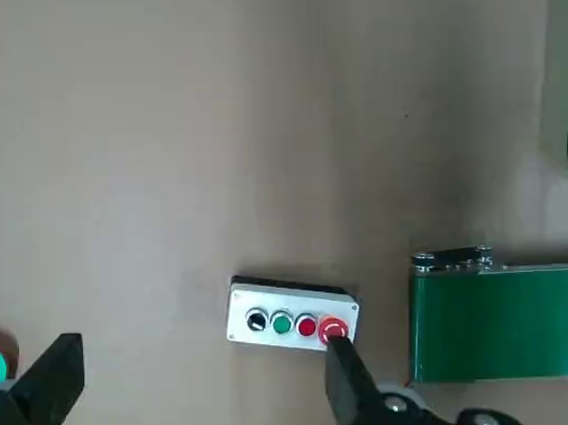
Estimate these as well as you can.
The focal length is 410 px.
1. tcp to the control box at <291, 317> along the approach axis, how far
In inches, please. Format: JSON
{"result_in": 14.6}
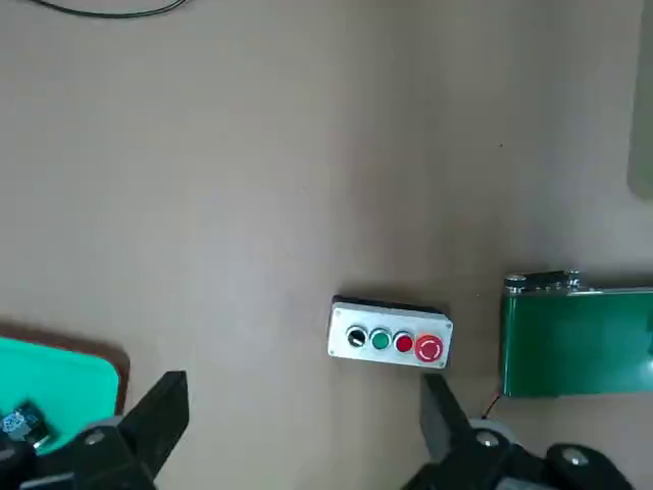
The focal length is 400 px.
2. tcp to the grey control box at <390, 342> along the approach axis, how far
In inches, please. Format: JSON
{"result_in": 14.9}
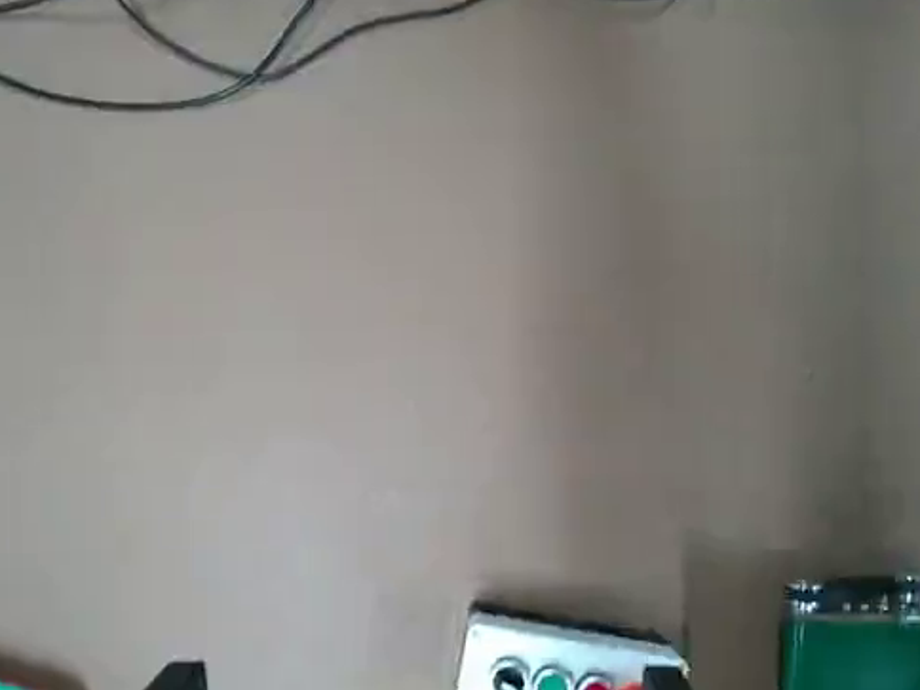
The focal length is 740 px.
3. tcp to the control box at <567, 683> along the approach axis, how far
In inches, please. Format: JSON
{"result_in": 14.9}
